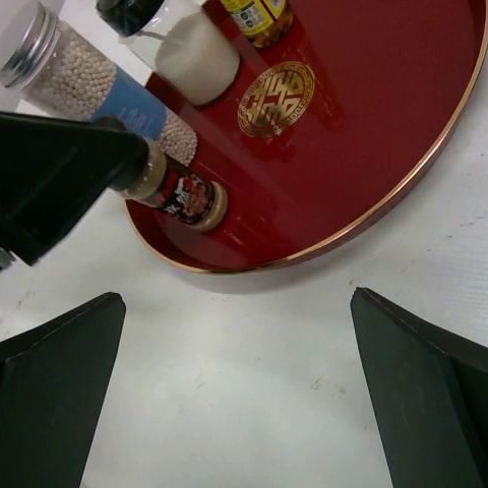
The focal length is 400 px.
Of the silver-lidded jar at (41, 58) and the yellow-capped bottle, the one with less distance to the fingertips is the silver-lidded jar.
